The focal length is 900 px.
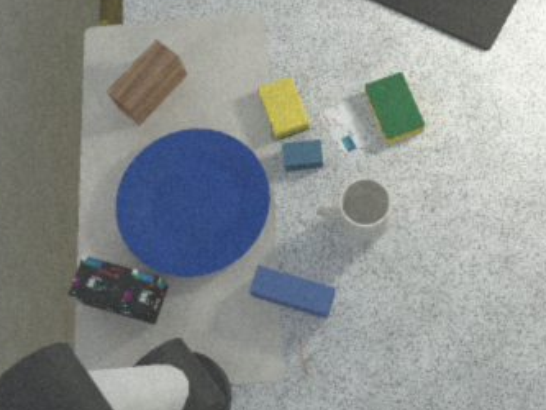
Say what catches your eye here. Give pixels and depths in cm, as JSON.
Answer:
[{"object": "block", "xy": [302, 154], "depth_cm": 142.4}, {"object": "card", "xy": [345, 128], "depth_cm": 145.9}, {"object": "sponge", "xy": [284, 109], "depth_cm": 145.3}]

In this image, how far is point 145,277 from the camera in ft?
4.40

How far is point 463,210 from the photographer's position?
4.578 feet

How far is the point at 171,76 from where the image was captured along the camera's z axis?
1.48 m

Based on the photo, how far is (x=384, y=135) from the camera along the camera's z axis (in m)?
1.43

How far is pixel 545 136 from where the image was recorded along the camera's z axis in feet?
4.65

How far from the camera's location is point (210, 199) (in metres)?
1.44

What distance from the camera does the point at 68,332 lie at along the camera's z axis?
2204 millimetres

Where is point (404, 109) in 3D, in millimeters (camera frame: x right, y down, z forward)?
(211, -155, 1427)

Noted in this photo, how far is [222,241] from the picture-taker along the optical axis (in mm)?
1416
